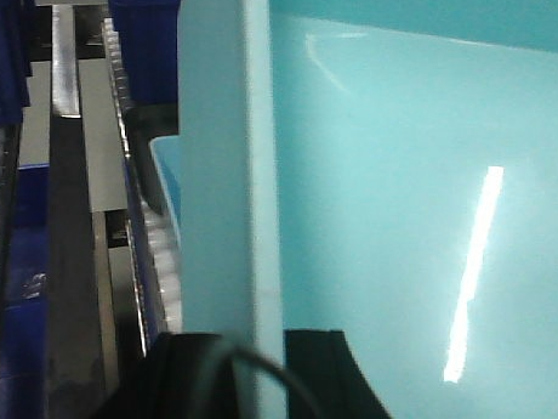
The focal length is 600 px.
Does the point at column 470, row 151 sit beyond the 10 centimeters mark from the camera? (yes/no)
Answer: yes
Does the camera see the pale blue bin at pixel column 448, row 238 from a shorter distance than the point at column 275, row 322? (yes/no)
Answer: no
